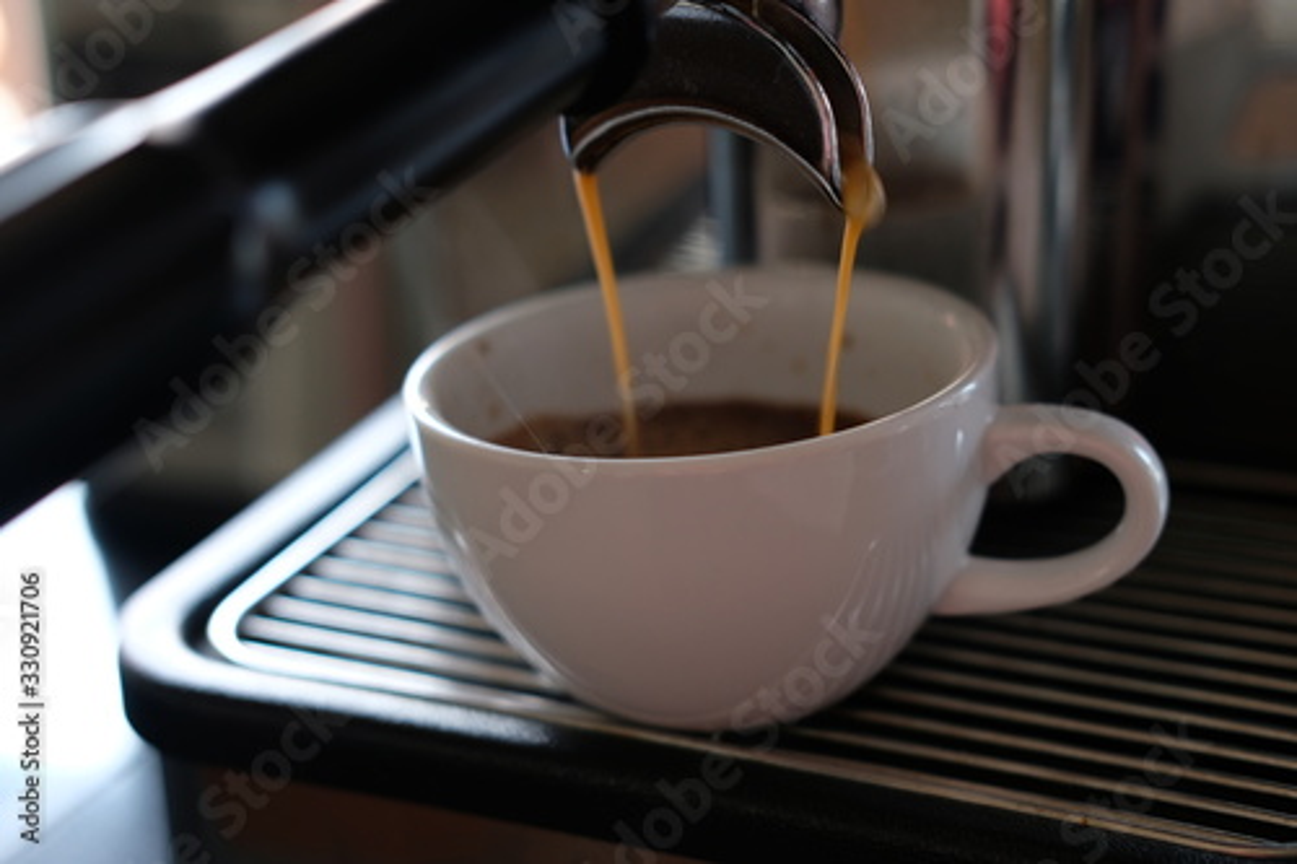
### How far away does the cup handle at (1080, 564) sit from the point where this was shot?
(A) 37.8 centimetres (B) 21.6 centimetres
A

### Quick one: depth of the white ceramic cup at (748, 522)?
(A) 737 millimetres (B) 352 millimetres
B

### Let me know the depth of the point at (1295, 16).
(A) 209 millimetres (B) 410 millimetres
B

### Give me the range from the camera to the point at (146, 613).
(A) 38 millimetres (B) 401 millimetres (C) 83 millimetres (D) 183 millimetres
B

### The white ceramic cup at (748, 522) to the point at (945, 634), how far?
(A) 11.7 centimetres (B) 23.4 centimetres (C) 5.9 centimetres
C

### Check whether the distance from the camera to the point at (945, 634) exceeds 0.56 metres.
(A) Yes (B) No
B

